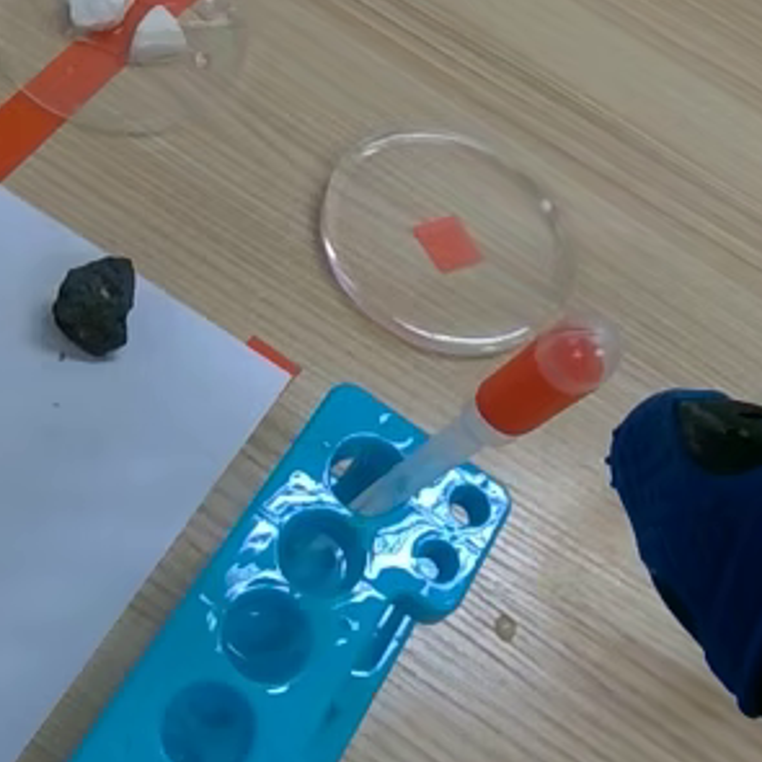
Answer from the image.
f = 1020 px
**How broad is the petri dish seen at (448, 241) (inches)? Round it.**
about 4 in

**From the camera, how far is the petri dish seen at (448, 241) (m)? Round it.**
about 0.35 m

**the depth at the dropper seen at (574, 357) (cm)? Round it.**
about 15 cm

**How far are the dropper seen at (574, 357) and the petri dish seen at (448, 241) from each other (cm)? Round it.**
about 21 cm

